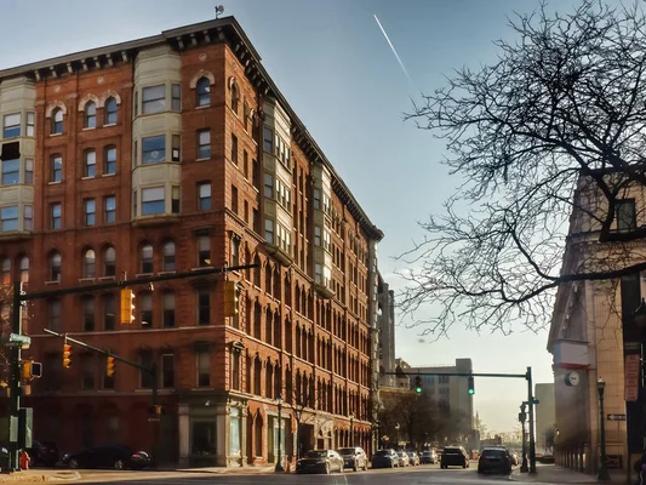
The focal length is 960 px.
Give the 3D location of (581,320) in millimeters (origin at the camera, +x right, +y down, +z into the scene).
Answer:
(17109, 5181, 63799)

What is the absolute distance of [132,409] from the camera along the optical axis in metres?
61.9

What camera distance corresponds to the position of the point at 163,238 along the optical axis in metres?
63.7

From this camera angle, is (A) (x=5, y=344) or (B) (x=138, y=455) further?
(B) (x=138, y=455)

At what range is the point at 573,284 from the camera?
66.6 meters

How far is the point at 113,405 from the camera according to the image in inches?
2458

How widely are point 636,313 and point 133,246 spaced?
47286 millimetres

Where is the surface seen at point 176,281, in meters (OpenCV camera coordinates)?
(-9.65, 2.59, 63.11)

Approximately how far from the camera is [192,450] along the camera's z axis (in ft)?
195

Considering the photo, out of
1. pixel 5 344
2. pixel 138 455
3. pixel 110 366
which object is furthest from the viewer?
pixel 138 455

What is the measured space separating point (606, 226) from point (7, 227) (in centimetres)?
5797

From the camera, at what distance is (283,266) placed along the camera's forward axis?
248 feet

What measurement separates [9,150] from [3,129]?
5.26 metres

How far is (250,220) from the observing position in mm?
67897

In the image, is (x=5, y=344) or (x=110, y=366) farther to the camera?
(x=110, y=366)

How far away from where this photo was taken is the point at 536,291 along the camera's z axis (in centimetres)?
1658

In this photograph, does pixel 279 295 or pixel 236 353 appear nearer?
pixel 236 353

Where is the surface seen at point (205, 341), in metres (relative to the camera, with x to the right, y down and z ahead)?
(-7.48, 6.29, 61.07)

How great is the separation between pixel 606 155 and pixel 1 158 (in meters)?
57.6

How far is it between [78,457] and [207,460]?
28.4ft

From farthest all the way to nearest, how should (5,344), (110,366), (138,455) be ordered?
1. (138,455)
2. (110,366)
3. (5,344)

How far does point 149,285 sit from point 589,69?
167 feet

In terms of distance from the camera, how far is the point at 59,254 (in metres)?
66.5
